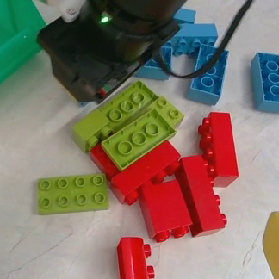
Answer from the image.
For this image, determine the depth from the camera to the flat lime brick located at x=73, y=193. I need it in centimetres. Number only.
30.5
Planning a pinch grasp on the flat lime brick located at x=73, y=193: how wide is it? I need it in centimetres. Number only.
3.2
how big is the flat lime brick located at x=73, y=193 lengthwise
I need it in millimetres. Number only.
65
